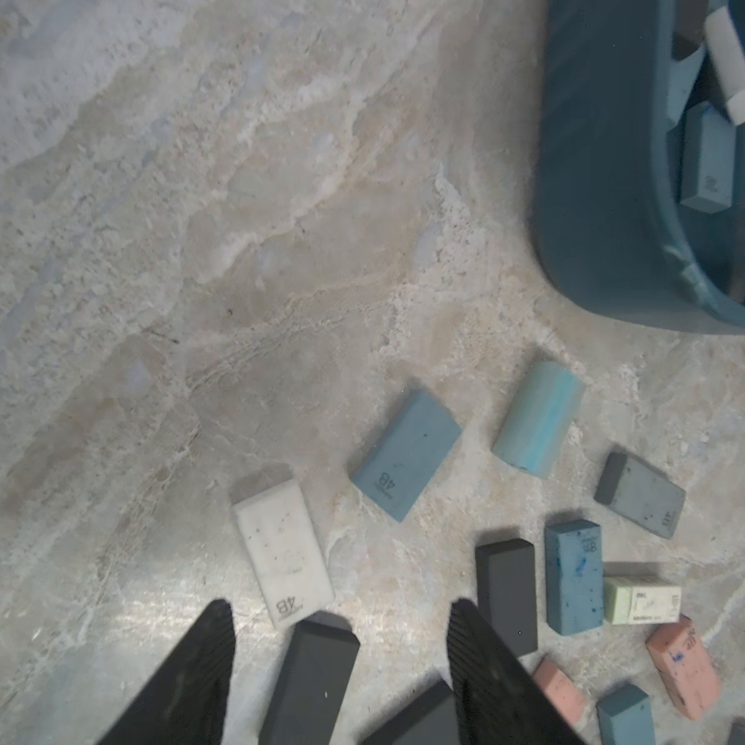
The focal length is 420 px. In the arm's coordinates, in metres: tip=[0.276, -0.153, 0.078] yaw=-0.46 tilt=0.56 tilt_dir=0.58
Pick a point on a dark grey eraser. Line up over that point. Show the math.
Dark grey eraser: at (321, 653)
Spot straight below the gripper: (295, 530)
Gap right in the picture ~ 0.010 m
Gap up in the picture ~ -0.044 m
Picture right, in the arm's axes = (cos(yaw), sin(yaw)) = (cos(-0.46), sin(-0.46)) = (0.896, -0.444)
Picture up, in the arm's axes = (-sin(yaw), cos(yaw)) = (0.444, 0.896)
Move = gap right * picture right + gap up * picture up = 0.010 * (0.896, -0.444) + (-0.044) * (0.444, 0.896) = (-0.011, -0.044) m
Goal = tip + move = (0.276, -0.153) + (-0.011, -0.044) = (0.265, -0.197) m
Distance to move = sqrt((-0.011)**2 + (-0.044)**2) = 0.045 m
Lined up before the move (within 0.02 m)? 0.045 >= 0.02, so no
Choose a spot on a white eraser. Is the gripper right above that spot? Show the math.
White eraser: at (271, 516)
Spot straight below the gripper: (295, 530)
Gap right in the picture ~ -0.009 m
Gap up in the picture ~ 0.005 m
Picture right, in the arm's axes = (cos(yaw), sin(yaw)) = (cos(-0.46), sin(-0.46)) = (0.896, -0.444)
Picture up, in the arm's axes = (-sin(yaw), cos(yaw)) = (0.444, 0.896)
Move = gap right * picture right + gap up * picture up = -0.009 * (0.896, -0.444) + 0.005 * (0.444, 0.896) = (-0.006, 0.008) m
Goal = tip + move = (0.276, -0.153) + (-0.006, 0.008) = (0.270, -0.145) m
Distance to move = sqrt((-0.006)**2 + 0.008**2) = 0.010 m
Lined up (within 0.02 m)? 0.010 < 0.02, so yes
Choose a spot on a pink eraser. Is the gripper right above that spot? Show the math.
Pink eraser: at (677, 647)
Spot straight below the gripper: (295, 530)
Gap right in the picture ~ 0.191 m
Gap up in the picture ~ -0.075 m
Picture right, in the arm's axes = (cos(yaw), sin(yaw)) = (cos(-0.46), sin(-0.46)) = (0.896, -0.444)
Picture up, in the arm's axes = (-sin(yaw), cos(yaw)) = (0.444, 0.896)
Move = gap right * picture right + gap up * picture up = 0.191 * (0.896, -0.444) + (-0.075) * (0.444, 0.896) = (0.138, -0.152) m
Goal = tip + move = (0.276, -0.153) + (0.138, -0.152) = (0.414, -0.305) m
Distance to move = sqrt(0.138**2 + (-0.152)**2) = 0.205 m
Lined up (within 0.02 m)? 0.205 >= 0.02, so no
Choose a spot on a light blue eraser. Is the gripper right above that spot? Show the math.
Light blue eraser: at (544, 405)
Spot straight below the gripper: (295, 530)
Gap right in the picture ~ 0.104 m
Gap up in the picture ~ 0.039 m
Picture right, in the arm's axes = (cos(yaw), sin(yaw)) = (cos(-0.46), sin(-0.46)) = (0.896, -0.444)
Picture up, in the arm's axes = (-sin(yaw), cos(yaw)) = (0.444, 0.896)
Move = gap right * picture right + gap up * picture up = 0.104 * (0.896, -0.444) + 0.039 * (0.444, 0.896) = (0.111, -0.011) m
Goal = tip + move = (0.276, -0.153) + (0.111, -0.011) = (0.387, -0.164) m
Distance to move = sqrt(0.111**2 + (-0.011)**2) = 0.112 m
Lined up (within 0.02 m)? 0.112 >= 0.02, so no
